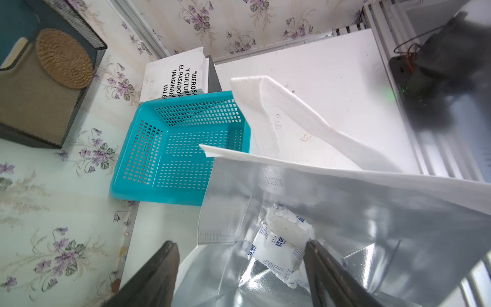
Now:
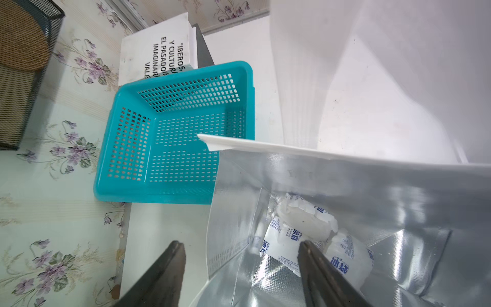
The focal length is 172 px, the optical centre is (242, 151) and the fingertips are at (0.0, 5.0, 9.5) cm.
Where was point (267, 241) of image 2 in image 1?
[254, 246]
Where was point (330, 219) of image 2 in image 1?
[309, 227]
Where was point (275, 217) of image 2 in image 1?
[264, 225]
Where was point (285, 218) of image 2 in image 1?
[271, 225]
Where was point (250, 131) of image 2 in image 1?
[245, 146]
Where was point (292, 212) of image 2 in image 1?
[278, 220]
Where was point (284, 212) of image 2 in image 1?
[271, 220]
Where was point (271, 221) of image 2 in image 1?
[260, 228]
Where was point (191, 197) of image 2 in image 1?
[192, 200]
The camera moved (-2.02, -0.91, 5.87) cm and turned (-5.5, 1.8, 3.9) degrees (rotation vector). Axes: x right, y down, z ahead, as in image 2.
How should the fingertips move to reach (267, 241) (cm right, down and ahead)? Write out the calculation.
Match in image 1: (254, 246)
Lens distortion: small, but non-square pixels can throw off triangulation
Depth by eye ≈ 32.9 cm
Right of the camera ≈ 4.7 cm
Down from the camera ≈ 16.2 cm
Offset = (right, down, depth) − fingertips = (4.7, 16.2, 32.9) − (0.0, 5.0, 9.5) = (4.7, 11.2, 23.4) cm
If I closed now, would that point be between the fingertips? no
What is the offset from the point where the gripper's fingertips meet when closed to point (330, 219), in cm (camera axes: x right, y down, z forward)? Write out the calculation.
Match in image 1: (309, 227)
Lens distortion: small
With the camera's turn undone = (309, 227) rotated by (5.5, -1.8, -3.9) degrees = (305, 203)
Shift in x = 305 − 330 = -25 px
Pixels from centre = 305 − 242 = 63 px
Depth = (focal length × move right − pixels from centre × move ahead) / shift = (172 × (-2.02) − 63 × 5.87) / (-25) = (-347.44 − 369.81) / (-25) = -717.25 / (-25) = 28.7 cm
Right of the camera ≈ 14.7 cm
Down from the camera ≈ 10.6 cm
Offset = (right, down, depth) − fingertips = (14.7, 10.6, 28.7) − (0.0, 5.0, 9.5) = (14.7, 5.6, 19.2) cm
If I closed now, would that point be between the fingertips? no
